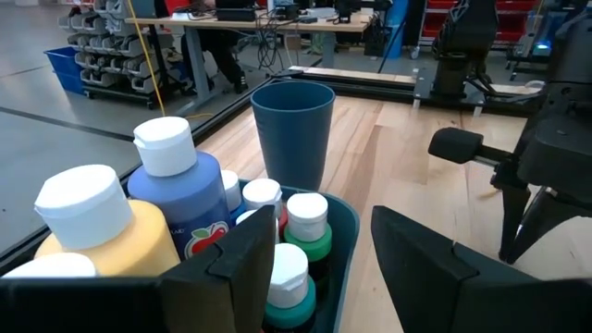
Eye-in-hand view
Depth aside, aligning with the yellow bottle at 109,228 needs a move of 83mm to the left and 5mm down.
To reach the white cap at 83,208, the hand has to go left.
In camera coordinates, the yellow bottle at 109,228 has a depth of 114mm.
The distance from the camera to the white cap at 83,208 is 104mm.
